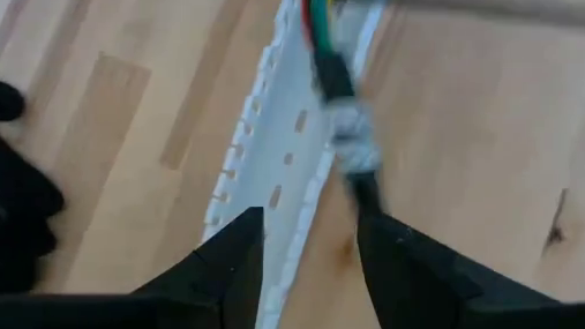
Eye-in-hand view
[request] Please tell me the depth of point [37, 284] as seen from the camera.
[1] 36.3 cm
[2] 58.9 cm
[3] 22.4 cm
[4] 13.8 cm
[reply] 3
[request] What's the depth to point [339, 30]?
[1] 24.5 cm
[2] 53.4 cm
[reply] 1
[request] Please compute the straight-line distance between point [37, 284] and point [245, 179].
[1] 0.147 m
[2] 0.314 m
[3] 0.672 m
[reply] 1
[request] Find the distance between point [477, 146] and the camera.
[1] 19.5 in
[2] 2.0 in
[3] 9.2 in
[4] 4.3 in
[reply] 3
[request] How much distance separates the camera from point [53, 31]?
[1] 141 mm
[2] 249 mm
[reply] 2
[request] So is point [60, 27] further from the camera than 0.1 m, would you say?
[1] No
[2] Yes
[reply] 2
